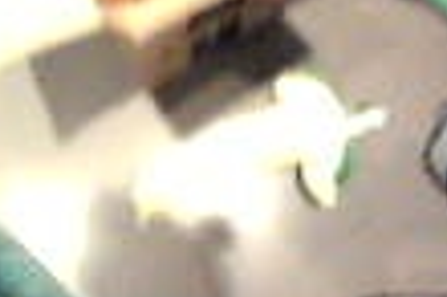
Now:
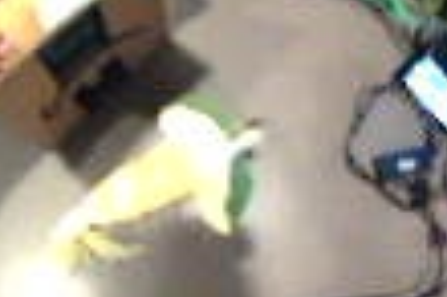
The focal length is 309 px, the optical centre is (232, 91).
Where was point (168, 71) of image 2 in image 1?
[272, 44]
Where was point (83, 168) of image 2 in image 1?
[176, 115]
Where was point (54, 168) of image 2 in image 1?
[143, 109]
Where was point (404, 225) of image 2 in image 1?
out of view
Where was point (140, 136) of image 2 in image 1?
[241, 97]
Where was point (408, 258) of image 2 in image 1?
out of view
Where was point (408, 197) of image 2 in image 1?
out of view
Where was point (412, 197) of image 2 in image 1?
out of view
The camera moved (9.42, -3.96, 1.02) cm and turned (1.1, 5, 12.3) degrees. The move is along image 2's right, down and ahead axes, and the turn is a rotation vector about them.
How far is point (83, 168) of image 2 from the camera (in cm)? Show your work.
In image 1: (176, 115)
Lens distortion: too large to triangulate
Depth by eye ≈ 33.6 cm
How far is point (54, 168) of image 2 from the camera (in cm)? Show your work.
In image 1: (143, 109)
Lens distortion: too large to triangulate
Depth by eye ≈ 33.3 cm
